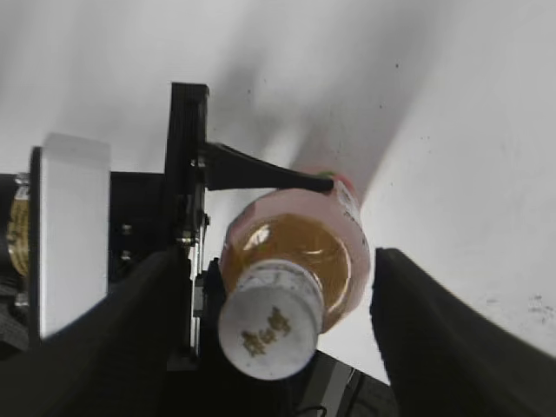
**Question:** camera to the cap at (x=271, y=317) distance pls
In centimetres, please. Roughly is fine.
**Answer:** 12 cm

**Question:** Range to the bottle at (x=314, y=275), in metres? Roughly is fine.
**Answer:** 0.14 m

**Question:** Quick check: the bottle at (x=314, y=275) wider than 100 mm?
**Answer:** no

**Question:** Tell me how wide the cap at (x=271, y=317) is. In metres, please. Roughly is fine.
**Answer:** 0.03 m

